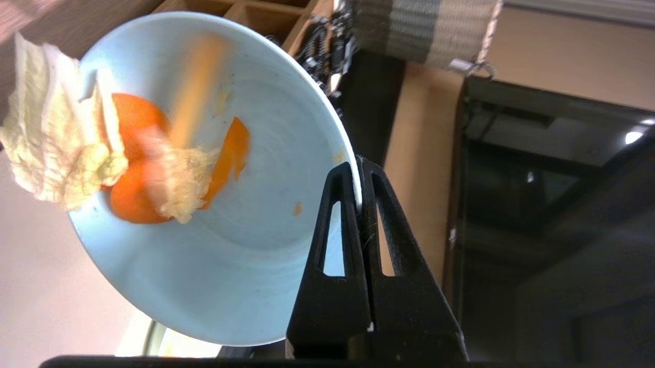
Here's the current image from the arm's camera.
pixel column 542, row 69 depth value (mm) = 1107
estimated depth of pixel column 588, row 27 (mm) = 1237
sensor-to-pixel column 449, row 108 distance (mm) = 983
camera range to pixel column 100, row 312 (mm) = 335
